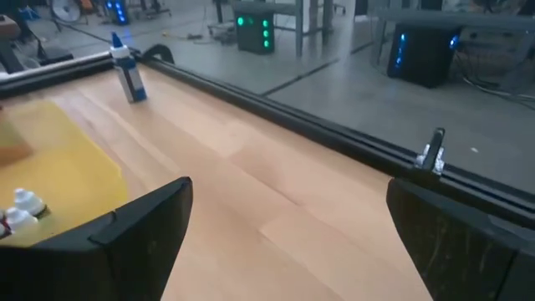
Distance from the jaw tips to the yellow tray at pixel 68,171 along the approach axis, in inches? 8.2 inches
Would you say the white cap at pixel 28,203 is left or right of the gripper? Left
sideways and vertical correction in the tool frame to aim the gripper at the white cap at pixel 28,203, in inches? 8.8 inches left, then 2.8 inches down
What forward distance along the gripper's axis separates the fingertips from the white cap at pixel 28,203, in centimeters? 11.0 centimeters
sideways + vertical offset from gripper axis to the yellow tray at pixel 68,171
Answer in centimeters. 25.9 centimeters left, then 8.7 centimeters down
